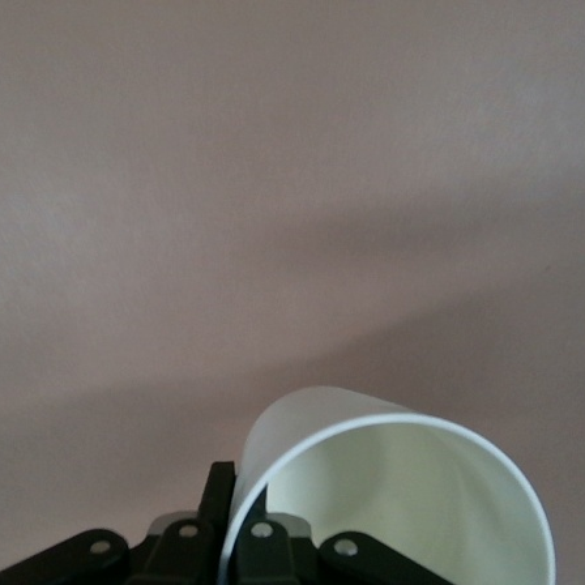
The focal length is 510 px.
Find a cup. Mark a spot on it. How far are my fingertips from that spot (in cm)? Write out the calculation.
Where the fingertips would meet: pixel (237, 510), depth ~ 16.4 cm
Cup: pixel (409, 509), depth ~ 18.5 cm
Forward = object depth - fingertip depth = 18.5 - 16.4 = 2.1 cm
Right of the fingertips ~ 6.2 cm
Down from the fingertips ~ 0.8 cm
Total distance = sqrt(forward**2 + right**2 + down**2) = sqrt(2.1**2 + 6.2**2 + 0.8**2) = 6.6 cm
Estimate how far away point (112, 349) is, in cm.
29.6
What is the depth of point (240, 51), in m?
0.274
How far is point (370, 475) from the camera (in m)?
0.203
